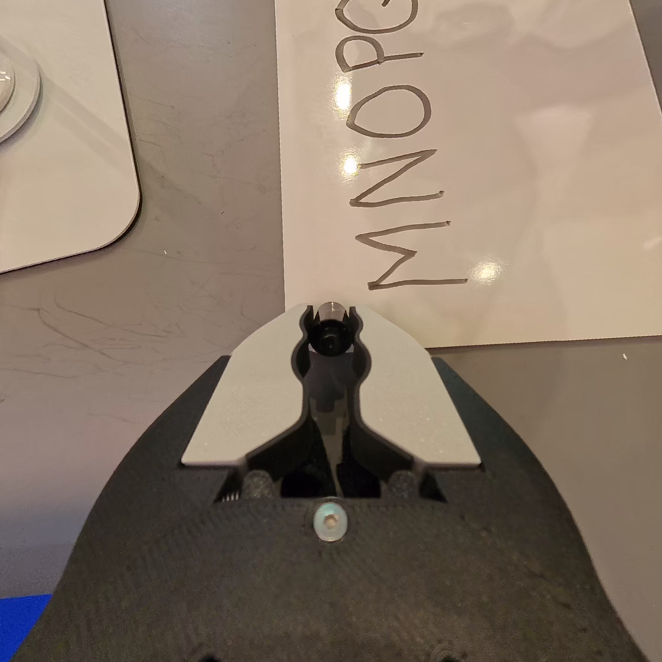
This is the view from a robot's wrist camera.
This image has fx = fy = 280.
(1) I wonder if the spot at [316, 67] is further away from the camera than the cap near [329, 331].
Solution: Yes.
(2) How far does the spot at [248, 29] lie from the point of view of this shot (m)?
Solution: 0.177 m.
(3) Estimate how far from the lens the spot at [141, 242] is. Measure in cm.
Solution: 15.4 cm.
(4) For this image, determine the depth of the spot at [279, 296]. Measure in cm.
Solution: 15.0 cm.
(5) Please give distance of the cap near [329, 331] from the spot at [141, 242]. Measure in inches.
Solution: 4.8 in.
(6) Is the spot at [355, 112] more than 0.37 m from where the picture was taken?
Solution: No.
